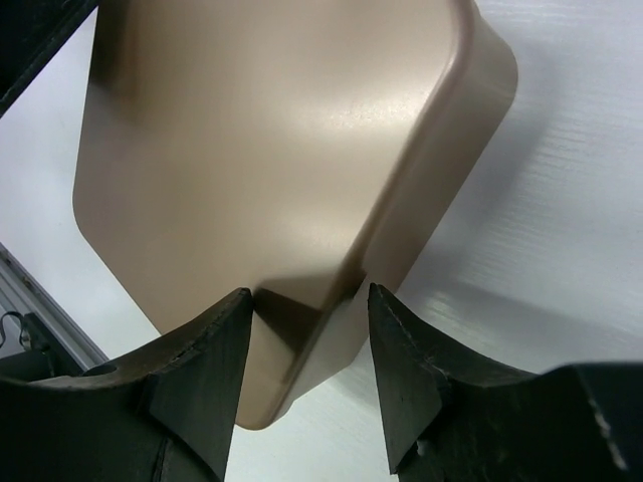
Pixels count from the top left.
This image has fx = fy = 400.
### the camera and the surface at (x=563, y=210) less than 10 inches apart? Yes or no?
yes

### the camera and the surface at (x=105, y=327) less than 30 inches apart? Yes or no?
yes

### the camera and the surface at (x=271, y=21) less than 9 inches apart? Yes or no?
yes

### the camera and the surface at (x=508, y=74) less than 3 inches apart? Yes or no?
no

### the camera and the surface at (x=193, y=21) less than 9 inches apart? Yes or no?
yes

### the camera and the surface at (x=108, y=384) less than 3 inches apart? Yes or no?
yes

